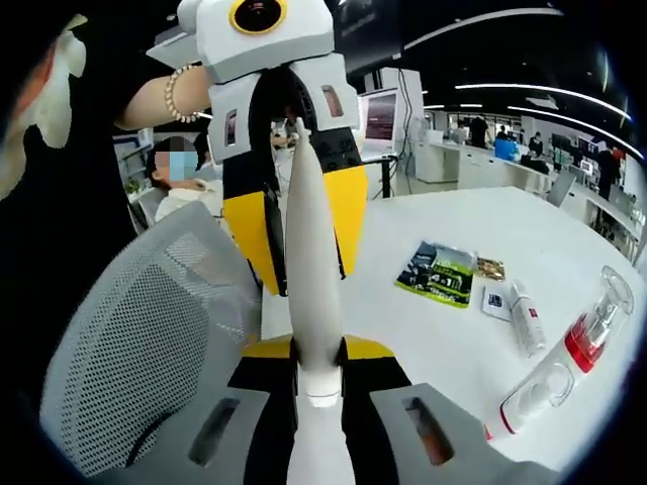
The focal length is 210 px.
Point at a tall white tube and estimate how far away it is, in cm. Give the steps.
Location: (310, 245)
Edges: (286, 264), (338, 260)
Size in pixels = √((338 - 286)² + (264 - 260)²) = 52 px
Actual size ≈ 2.1 cm
Depth = focal length × actual size / size in pixels = 210 × 2.1 / 52 = 8.5 cm
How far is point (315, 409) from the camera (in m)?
0.156
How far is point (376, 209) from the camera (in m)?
0.569
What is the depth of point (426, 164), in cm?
314.4
